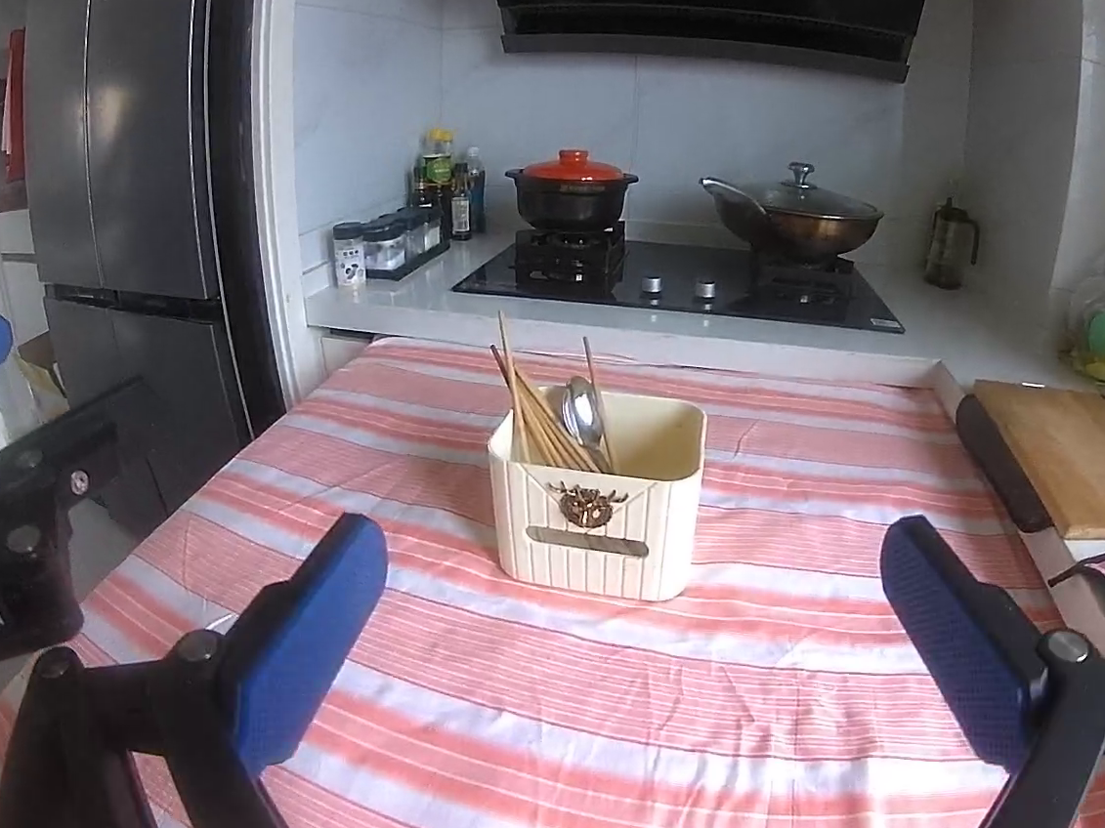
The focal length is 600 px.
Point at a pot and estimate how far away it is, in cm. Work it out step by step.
Position in the image: (569, 194)
Endpoints: (517, 191), (625, 191)
Apparent size = 625 − 517 = 108 px
True size ≈ 19.9 cm
Depth = focal length × true size / apparent size = 600 × 19.9 / 108 = 110.6 cm
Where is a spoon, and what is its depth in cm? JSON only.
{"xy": [579, 402], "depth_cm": 50.8}
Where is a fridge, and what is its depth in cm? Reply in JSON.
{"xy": [140, 98], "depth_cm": 76.0}
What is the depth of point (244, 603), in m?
0.391
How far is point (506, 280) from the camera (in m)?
1.034
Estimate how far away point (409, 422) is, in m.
0.678
